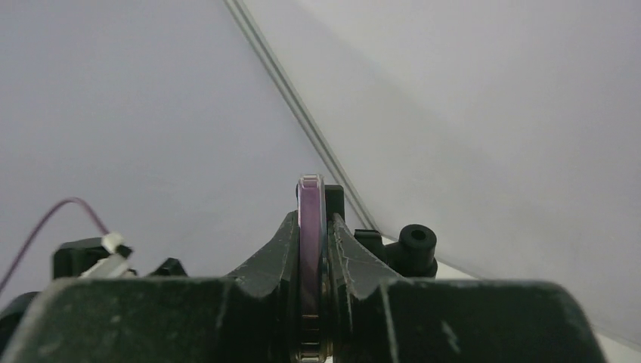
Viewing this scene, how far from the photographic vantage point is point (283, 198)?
2.841ft

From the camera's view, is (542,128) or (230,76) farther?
(230,76)

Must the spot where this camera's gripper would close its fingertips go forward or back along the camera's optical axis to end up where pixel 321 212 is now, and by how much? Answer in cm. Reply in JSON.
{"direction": "back", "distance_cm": 2.1}

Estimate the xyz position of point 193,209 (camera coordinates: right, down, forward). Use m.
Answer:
(-0.295, 0.064, 0.766)

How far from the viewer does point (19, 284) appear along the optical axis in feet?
2.093

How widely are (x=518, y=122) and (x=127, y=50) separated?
71.3 cm

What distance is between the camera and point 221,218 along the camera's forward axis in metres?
0.799

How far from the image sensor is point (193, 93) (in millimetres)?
727

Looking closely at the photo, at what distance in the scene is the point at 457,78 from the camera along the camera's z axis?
41.8 centimetres

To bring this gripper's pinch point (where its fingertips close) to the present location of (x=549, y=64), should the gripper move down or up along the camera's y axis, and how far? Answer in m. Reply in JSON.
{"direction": "up", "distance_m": 0.135}

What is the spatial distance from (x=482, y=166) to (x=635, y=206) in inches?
6.80

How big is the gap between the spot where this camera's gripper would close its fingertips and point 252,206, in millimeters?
704

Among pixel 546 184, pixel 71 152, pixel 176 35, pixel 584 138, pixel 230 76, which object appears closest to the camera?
pixel 584 138

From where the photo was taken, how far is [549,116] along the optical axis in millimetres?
355

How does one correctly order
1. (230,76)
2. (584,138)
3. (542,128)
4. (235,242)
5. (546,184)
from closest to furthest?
(584,138) < (542,128) < (546,184) < (230,76) < (235,242)

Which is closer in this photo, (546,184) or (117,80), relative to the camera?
(546,184)

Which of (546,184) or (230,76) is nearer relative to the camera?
(546,184)

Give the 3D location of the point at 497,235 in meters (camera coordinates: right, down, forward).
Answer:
(0.306, 0.091, 0.559)

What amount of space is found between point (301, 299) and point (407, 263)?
0.247 metres

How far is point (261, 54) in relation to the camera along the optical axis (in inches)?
30.49

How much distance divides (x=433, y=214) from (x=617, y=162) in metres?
0.362

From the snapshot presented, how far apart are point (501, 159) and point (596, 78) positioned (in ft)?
0.524

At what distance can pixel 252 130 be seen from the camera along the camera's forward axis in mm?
801

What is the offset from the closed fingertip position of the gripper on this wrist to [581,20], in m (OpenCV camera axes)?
(0.230, -0.158, 0.133)

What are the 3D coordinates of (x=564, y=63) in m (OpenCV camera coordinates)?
(0.237, -0.115, 0.312)

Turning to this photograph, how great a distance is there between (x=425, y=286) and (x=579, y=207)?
476 mm

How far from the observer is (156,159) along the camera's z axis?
0.714 m
